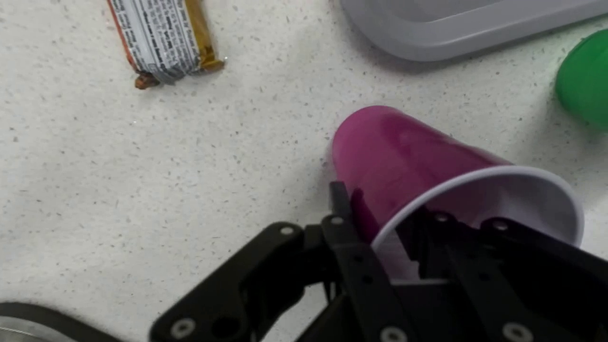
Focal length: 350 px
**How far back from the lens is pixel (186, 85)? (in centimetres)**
21.1

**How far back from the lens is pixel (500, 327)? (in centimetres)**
7.1

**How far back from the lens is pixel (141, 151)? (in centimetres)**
22.6

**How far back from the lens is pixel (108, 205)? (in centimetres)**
24.1

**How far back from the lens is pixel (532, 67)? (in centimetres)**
22.6

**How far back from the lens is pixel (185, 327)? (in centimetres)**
8.1

